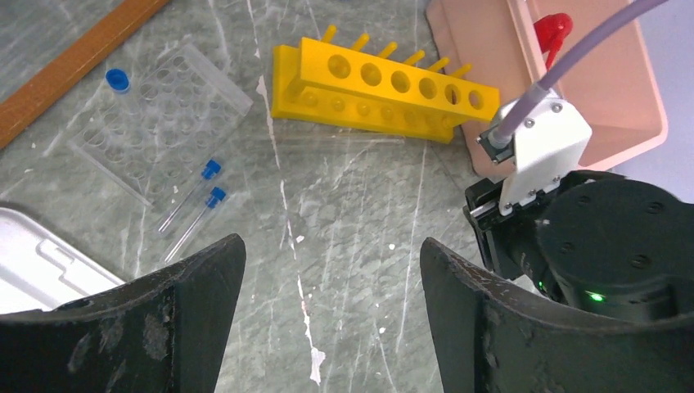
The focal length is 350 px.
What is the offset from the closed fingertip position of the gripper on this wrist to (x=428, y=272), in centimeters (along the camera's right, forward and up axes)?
(3.7, -1.8, -1.0)

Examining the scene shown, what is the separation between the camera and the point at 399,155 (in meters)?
0.435

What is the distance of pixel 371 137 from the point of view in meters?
0.421

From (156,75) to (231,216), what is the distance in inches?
5.77

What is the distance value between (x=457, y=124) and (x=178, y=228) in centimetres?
33.6

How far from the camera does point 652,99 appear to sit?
430 millimetres

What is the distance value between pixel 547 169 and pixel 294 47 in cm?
29.1

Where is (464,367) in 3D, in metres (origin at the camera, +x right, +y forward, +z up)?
(0.031, 0.092, -0.044)

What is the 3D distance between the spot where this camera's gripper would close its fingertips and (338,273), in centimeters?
24.4

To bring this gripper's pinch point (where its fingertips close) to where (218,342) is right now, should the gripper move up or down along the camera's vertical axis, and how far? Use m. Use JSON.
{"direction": "down", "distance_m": 0.031}

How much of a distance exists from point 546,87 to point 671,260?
0.370 feet

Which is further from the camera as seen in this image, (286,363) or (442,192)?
(442,192)

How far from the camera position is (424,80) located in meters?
0.352

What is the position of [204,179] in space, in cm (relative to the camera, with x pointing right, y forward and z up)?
(-13.6, 33.7, 1.8)

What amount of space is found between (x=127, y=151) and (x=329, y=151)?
0.641 feet

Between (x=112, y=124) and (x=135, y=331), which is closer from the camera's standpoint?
(x=135, y=331)

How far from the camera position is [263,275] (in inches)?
13.84

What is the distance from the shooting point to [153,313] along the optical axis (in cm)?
7.8

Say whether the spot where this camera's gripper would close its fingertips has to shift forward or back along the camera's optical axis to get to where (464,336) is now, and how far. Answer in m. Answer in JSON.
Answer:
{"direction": "back", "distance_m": 0.057}

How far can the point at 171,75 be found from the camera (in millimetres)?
329

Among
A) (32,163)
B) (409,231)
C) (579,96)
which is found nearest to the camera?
(32,163)

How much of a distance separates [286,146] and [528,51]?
258 mm

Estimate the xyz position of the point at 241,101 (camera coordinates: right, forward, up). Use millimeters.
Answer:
(-97, 328, 90)

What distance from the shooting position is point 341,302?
383 millimetres

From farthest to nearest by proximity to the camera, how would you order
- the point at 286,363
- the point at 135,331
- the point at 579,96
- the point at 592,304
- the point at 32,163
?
the point at 579,96 > the point at 286,363 > the point at 32,163 > the point at 592,304 > the point at 135,331

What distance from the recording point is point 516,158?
220mm

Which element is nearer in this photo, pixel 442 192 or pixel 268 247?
pixel 268 247
